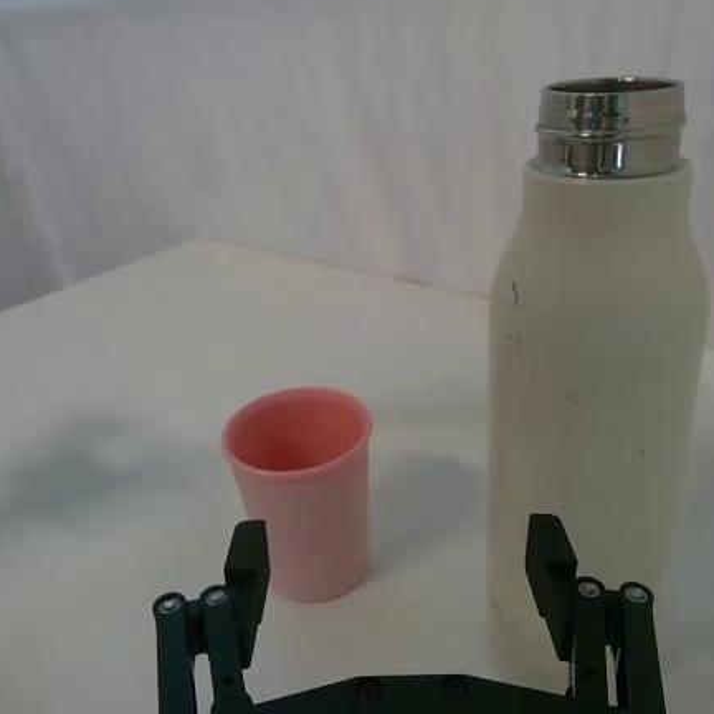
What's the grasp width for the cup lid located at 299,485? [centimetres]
Probably around 5.6 cm.
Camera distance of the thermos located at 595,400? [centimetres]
That's 19.8 cm.
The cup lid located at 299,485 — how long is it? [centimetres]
9.9 cm end to end.
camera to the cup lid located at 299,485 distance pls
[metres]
Roughly 0.265 m from the viewpoint.
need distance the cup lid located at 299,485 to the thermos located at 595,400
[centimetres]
Around 12.5 cm, point to point.
